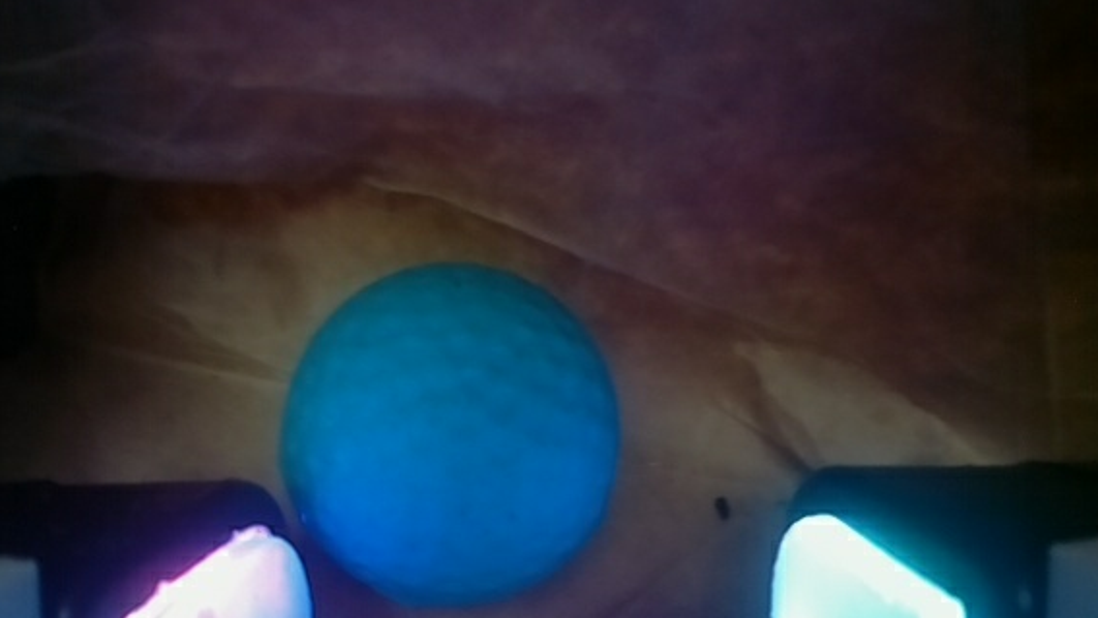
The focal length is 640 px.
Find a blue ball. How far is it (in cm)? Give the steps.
Location: (452, 419)
Opposite edges: (450, 264), (450, 605)
Size in pixels = 605 - 264 = 341 px
Actual size ≈ 3.9 cm
Depth = focal length * actual size / size in pixels = 640 * 3.9 / 341 = 7.3 cm
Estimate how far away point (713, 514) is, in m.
0.10
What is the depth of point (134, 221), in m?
0.09
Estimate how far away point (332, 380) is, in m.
0.07
